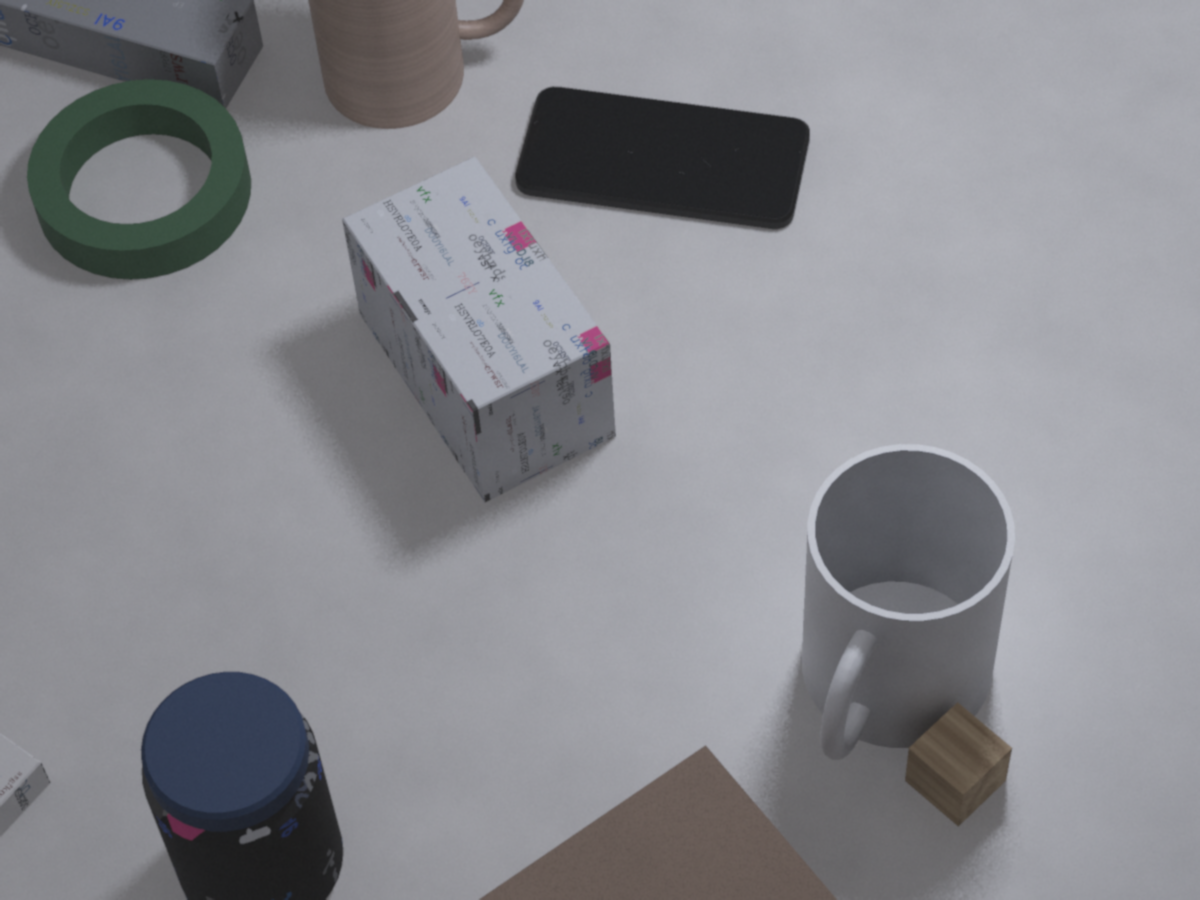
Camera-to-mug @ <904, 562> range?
about 1.25 meters
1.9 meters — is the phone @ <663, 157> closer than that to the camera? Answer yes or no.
yes
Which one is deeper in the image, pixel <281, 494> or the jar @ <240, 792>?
pixel <281, 494>
